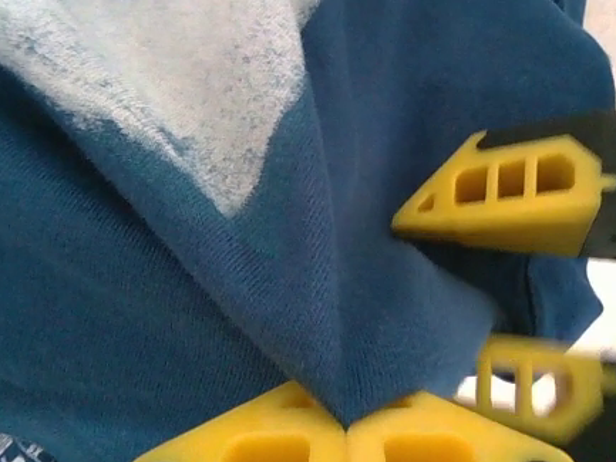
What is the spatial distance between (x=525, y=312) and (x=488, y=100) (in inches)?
2.64

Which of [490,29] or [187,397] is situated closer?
[187,397]

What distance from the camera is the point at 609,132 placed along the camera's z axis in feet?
0.441

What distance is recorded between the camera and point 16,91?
0.370 feet

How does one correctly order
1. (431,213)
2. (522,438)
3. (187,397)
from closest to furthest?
(522,438), (187,397), (431,213)

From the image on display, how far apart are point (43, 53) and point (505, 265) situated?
0.435 feet

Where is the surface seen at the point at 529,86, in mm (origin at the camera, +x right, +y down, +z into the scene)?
(71, -47, 172)

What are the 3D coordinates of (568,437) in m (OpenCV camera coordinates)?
(0.058, 0.046, 0.123)

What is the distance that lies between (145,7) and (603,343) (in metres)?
0.295

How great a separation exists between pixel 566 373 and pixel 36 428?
12.0cm

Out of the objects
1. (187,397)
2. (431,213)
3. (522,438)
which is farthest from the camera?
(431,213)

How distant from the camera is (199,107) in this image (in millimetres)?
105

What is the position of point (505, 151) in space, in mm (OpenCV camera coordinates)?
(55, -22, 150)

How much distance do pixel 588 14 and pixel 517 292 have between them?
8.54 inches

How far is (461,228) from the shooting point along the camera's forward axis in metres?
0.150

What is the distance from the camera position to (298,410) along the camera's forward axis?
0.079 meters

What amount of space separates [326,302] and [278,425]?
0.021 metres

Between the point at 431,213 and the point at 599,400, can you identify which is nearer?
the point at 599,400

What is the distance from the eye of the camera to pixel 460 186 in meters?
0.158

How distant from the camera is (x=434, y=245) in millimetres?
164

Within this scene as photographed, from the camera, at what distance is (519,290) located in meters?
0.167

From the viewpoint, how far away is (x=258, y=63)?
10.9cm
